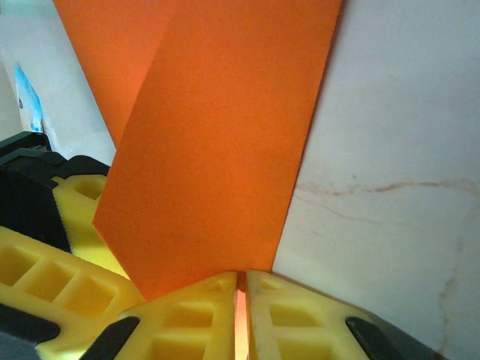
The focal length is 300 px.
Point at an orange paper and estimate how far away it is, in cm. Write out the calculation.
Location: (193, 205)
Opposite edges: (129, 119), (298, 164)
Apparent size = sqrt((298 - 129)^2 + (164 - 119)^2) = 175 px
Actual size: about 4.1 cm
Depth = focal length * actual size / apparent size = 300 * 4.1 / 175 = 7.0 cm
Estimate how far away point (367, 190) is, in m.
0.058
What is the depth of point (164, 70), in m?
0.065
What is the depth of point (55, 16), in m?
0.184
